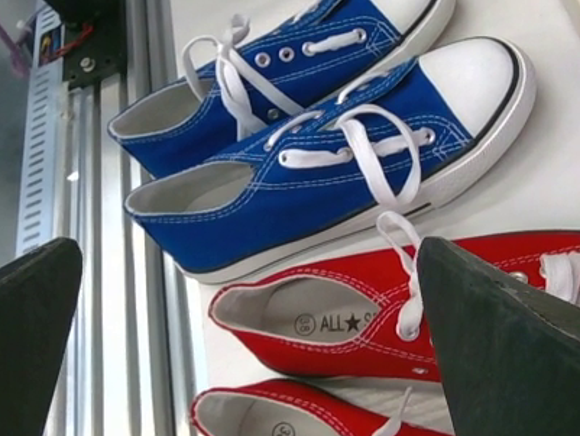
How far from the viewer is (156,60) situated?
50.3 cm

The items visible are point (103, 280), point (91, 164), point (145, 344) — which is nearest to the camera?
point (145, 344)

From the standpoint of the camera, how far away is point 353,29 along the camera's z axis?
36.5 cm

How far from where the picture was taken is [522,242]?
0.291 meters

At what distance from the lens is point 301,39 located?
365 mm

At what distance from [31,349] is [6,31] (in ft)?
2.015

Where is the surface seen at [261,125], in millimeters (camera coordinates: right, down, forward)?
(-19, -61, 371)

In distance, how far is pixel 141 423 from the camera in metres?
0.371

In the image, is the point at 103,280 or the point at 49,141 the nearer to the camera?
the point at 103,280

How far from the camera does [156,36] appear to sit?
0.515m

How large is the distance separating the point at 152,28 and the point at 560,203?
386 mm

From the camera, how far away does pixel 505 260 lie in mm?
286

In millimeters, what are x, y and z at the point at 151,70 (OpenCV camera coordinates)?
(-126, -134, 500)

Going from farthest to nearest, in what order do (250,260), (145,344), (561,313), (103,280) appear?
1. (103,280)
2. (145,344)
3. (250,260)
4. (561,313)

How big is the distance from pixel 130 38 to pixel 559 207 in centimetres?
39.6

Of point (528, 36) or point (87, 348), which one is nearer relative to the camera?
point (528, 36)

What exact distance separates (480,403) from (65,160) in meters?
0.455

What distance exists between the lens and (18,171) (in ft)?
1.681

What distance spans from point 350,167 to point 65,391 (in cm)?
25.9

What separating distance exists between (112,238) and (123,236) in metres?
0.011

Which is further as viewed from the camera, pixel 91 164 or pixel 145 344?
pixel 91 164

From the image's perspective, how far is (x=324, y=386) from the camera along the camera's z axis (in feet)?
1.057

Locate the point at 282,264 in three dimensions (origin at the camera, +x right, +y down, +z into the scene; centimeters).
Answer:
(-0.5, 2.9, 36.7)
